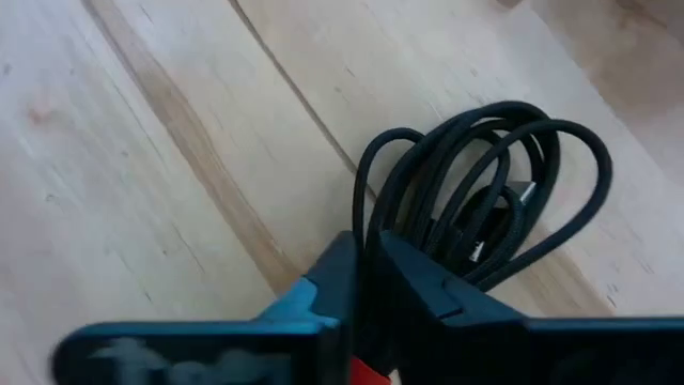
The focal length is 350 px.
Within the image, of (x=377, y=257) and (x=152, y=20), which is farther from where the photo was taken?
(x=152, y=20)

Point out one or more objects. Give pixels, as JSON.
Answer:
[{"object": "coiled black cable", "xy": [481, 203]}]

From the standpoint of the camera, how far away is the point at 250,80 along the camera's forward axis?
12.0 cm

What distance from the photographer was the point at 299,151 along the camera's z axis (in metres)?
0.118

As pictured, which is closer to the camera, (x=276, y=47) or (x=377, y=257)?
(x=377, y=257)

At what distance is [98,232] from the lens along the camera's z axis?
11.6 cm

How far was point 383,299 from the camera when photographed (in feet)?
0.324

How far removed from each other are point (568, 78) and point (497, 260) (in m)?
0.069

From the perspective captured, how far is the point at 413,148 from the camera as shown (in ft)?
0.371

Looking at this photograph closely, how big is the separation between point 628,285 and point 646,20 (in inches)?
3.62

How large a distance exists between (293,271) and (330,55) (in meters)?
0.075

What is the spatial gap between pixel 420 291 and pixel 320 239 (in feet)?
0.159

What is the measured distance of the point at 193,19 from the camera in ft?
0.399

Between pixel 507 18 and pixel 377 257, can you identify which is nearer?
pixel 377 257

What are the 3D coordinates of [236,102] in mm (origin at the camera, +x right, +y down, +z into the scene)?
(-36, -30, 119)

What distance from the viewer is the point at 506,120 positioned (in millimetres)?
114

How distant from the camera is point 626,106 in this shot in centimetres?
11.9

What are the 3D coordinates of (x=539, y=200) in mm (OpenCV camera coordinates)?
(63, 3, 110)
